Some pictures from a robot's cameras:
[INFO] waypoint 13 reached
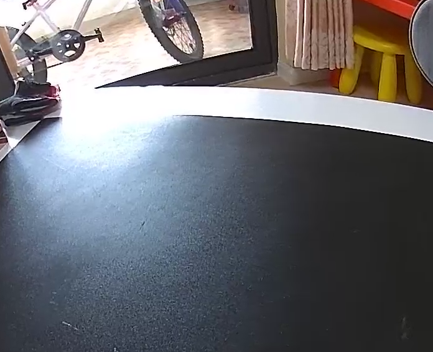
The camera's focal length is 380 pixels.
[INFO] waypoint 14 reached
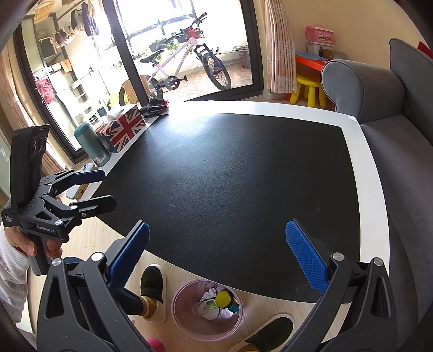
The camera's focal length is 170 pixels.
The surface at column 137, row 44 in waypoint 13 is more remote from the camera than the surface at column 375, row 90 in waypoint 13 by 246 mm.
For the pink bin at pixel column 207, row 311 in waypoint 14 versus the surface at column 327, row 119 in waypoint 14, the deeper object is the pink bin at pixel column 207, row 311 in waypoint 14.
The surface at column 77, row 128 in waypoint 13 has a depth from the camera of 564 mm.
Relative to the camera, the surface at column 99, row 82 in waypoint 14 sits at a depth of 2122 mm.
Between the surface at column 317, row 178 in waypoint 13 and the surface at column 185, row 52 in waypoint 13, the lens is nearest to the surface at column 317, row 178 in waypoint 13.
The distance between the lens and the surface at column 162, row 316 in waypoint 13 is 290 mm.
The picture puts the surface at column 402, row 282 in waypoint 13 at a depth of 291 mm.
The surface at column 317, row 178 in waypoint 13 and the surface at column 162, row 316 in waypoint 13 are 222 mm apart.
